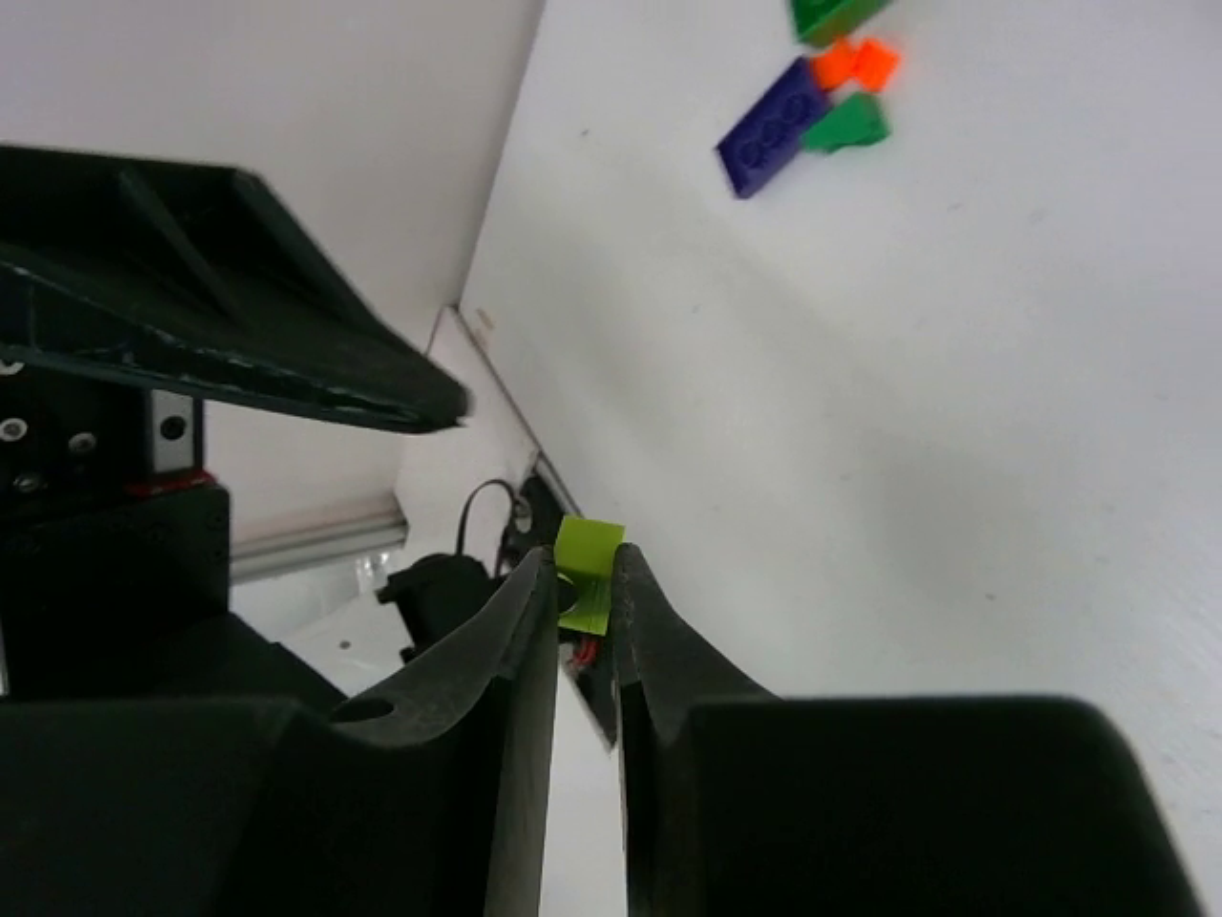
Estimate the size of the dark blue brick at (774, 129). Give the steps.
Real size ≈ 6.0 cm
Edge pixels: (730, 178), (815, 85)
Size in pixels = √((815 - 730)² + (178 - 85)²) = 126 px
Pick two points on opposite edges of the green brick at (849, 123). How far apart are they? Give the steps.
Real size ≈ 3.6 cm
Edge pixels: (801, 141), (882, 112)
Size in pixels = √((882 - 801)² + (141 - 112)²) = 86 px
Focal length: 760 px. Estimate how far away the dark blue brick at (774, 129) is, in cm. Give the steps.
Distance from the camera = focal length · real size / size in pixels = 760 · 6.0 / 126 = 36.2 cm
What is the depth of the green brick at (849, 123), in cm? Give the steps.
Distance from the camera = focal length · real size / size in pixels = 760 · 3.6 / 86 = 31.8 cm
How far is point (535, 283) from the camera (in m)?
0.568
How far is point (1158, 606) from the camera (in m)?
0.265
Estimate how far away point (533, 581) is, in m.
0.122
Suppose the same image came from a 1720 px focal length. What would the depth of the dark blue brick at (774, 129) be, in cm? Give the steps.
Distance from the camera = focal length · real size / size in pixels = 1720 · 6.0 / 126 = 81.9 cm
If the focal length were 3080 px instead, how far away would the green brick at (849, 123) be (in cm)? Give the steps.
Distance from the camera = focal length · real size / size in pixels = 3080 · 3.6 / 86 = 128.9 cm
